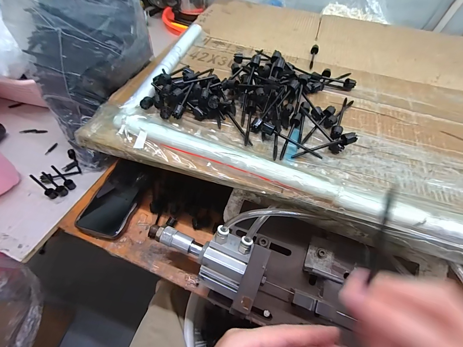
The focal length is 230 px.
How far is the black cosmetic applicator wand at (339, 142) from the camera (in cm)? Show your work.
Edges: (293, 158), (355, 132)
True span ≈ 8.8 cm
Span in pixels = √((355 − 293)² + (158 − 132)²) = 67 px
Depth = focal length × true span ÷ span in pixels = 230 × 8.8 ÷ 67 = 30.2 cm
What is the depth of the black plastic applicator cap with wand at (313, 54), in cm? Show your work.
Edges: (317, 45), (309, 68)
True span ≈ 5.0 cm
Span in pixels = √((317 − 309)² + (68 − 45)²) = 24 px
Depth = focal length × true span ÷ span in pixels = 230 × 5.0 ÷ 24 = 47.9 cm
